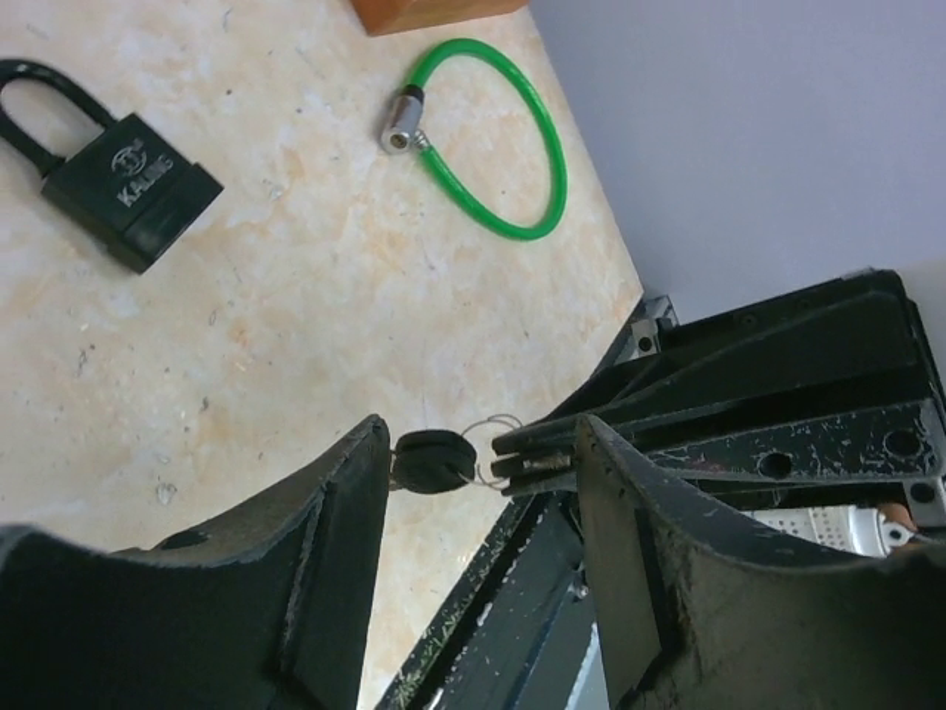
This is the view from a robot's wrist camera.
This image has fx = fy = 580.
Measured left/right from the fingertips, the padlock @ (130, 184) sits 15 cm to the left.
